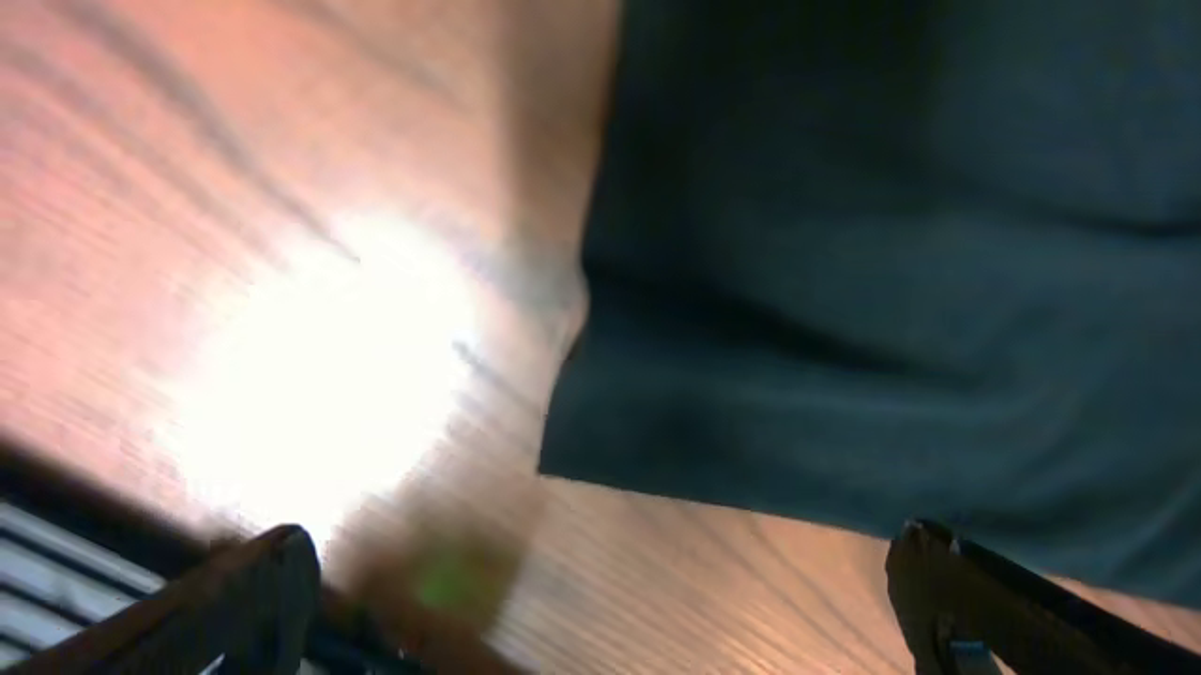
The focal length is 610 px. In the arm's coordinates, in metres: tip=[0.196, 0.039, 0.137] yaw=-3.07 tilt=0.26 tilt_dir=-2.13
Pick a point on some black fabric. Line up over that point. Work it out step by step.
Black fabric: pixel (890, 345)
Where the gripper would land: (542, 330)
Offset right in the picture ≈ 0.151 m
Offset up in the picture ≈ -0.011 m
Picture right, in the arm's axes = (cos(yaw), sin(yaw)) = (cos(-3.07), sin(-3.07)) = (-0.997, -0.072)
Picture up, in the arm's axes = (-sin(yaw), cos(yaw)) = (0.072, -0.997)
Move = offset right * picture right + offset up * picture up = 0.151 * (-0.997, -0.072) + (-0.011) * (0.072, -0.997) = (-0.151, 0.000) m
Goal = tip + move = (0.196, 0.039) + (-0.151, 0.000) = (0.045, 0.039) m
Length of the move = sqrt((-0.151)^2 + 0.000^2) = 0.151 m
Lined up before moving (within 0.02 m)? 0.151 >= 0.02, so no
